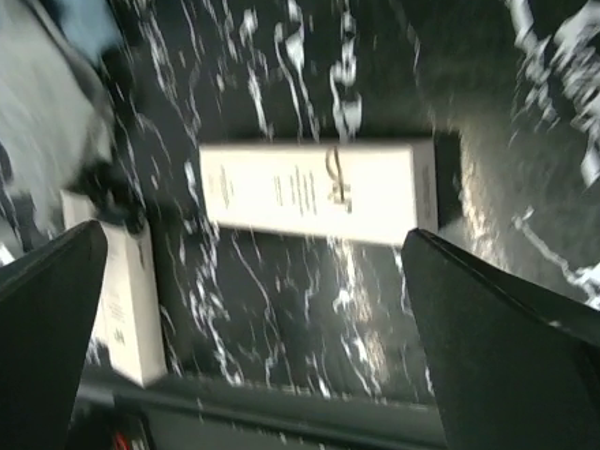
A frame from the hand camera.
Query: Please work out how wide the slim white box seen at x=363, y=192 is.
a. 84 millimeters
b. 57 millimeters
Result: b
